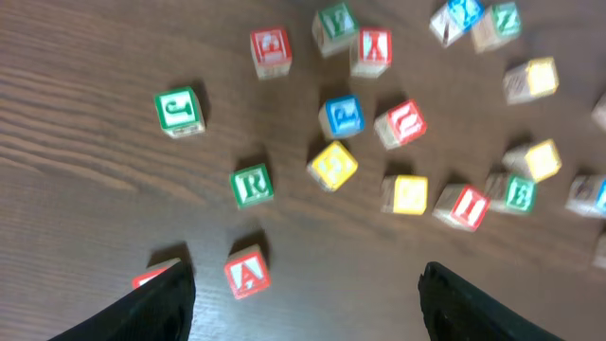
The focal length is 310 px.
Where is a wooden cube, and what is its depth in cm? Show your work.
Location: (333, 166)
Endpoints: (320, 153), (345, 181)
Apparent span = sqrt((345 - 320)**2 + (181 - 153)**2) = 38 px
Real span ~ 3.2 cm
Depth = focal length * real span / apparent span = 310 * 3.2 / 38 = 26.1 cm
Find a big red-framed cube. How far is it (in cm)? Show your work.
Location: (270, 46)
Endpoints: (267, 29), (276, 76)
Apparent span = sqrt((276 - 267)**2 + (76 - 29)**2) = 48 px
Real span ~ 4.0 cm
Depth = focal length * real span / apparent span = 310 * 4.0 / 48 = 25.8 cm
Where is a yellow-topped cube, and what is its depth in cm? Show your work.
Location: (542, 157)
Endpoints: (536, 145), (550, 176)
Apparent span = sqrt((550 - 536)**2 + (176 - 145)**2) = 34 px
Real span ~ 3.3 cm
Depth = focal length * real span / apparent span = 310 * 3.3 / 34 = 30.1 cm
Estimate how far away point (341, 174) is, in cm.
26.3
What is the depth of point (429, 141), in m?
0.31
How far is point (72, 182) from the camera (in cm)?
25.7
